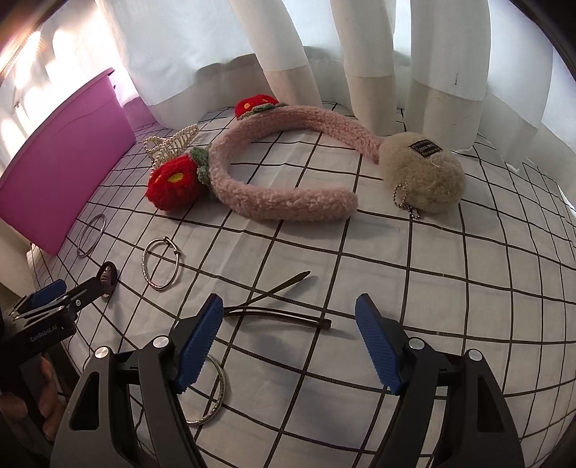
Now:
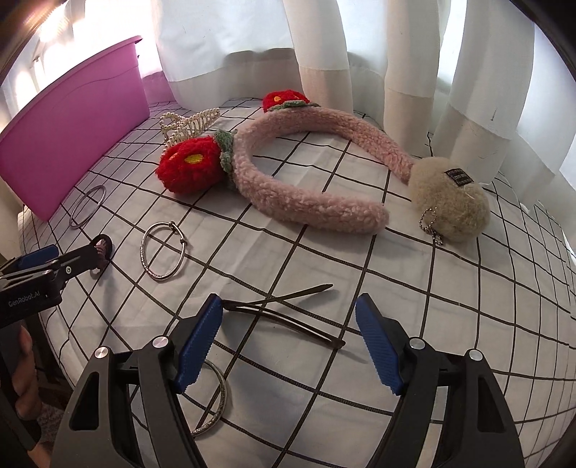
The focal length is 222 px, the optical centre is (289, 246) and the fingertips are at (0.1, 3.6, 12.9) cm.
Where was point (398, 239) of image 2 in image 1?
[373, 220]
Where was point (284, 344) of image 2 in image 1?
[272, 331]
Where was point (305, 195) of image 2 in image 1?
[273, 193]
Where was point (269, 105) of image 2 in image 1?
[239, 113]
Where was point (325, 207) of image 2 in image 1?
[292, 202]
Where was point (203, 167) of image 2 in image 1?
[184, 184]
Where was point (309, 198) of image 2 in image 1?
[276, 195]
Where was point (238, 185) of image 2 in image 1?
[217, 195]
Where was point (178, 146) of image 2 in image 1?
[161, 168]
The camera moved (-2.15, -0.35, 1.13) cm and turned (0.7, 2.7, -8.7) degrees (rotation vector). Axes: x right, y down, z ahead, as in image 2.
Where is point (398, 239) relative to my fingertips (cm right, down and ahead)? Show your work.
Same point in image 1: (373, 220)
Lens distortion: too large to triangulate
Depth ≈ 14.1 cm
Right of the camera ≈ 7.6 cm
Down from the camera ≈ -0.4 cm
Offset = (right, down, depth) − fingertips = (7.6, -0.4, 14.1) − (0.1, 3.6, 12.9) = (7.5, -4.0, 1.2) cm
Is that point where the fingertips would close? no
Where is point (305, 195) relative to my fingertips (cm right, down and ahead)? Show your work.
Same point in image 1: (273, 193)
Lens distortion: small
Without the rotation = (273, 193) rotated by (-0.7, -2.7, 8.7) degrees = (271, 193)
Shift in x = 271 − 305 = -34 px
Pixels from centre = 271 − 289 = -18 px
Depth = (focal length × move right − pixels from centre × move ahead) ÷ shift = (222 × (-2.15) − (-18) × 1.13) ÷ (-34) = (-477.3 − (-20.34)) ÷ (-34) = -456.96 ÷ (-34) = 13.4 cm
Right of the camera = (x − centre x) × depth ÷ focal length = (305 − 289) × 13.4 ÷ 222 = 1.0 cm
Down from the camera = (y − centre y) × depth ÷ focal length = (195 − 246) × 13.4 ÷ 222 = -3.1 cm
Offset = (right, down, depth) − fingertips = (1.0, -3.1, 13.4) − (0.1, 3.6, 12.9) = (0.9, -6.7, 0.5) cm
Is that point where the fingertips would close? no
